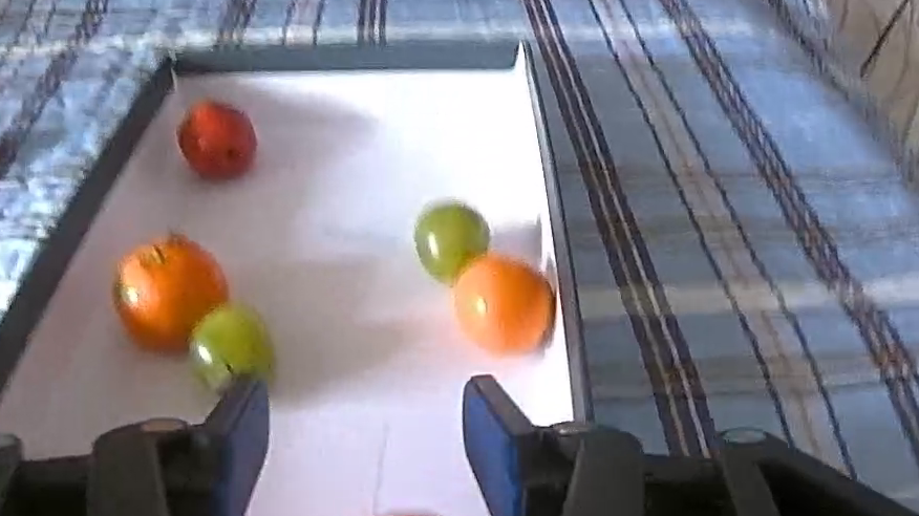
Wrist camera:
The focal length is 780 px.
Quick check: is the red fruit @ (218,138) too wide for fingers that open to 3 in?
Answer:
No
Hey, the place where the red fruit @ (218,138) is: how would the white tray @ (353,105) have to move to get there, in the camera's left/right, up/down and forward/back? Use inches. Roughly is fine.
Answer:
Left by 2 in / down by 1 in / back by 1 in
